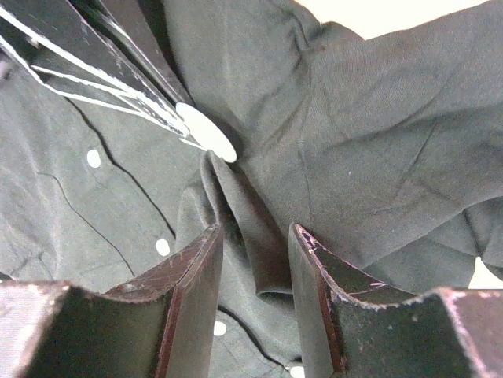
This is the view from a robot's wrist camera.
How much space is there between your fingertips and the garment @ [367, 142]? 2.6 in
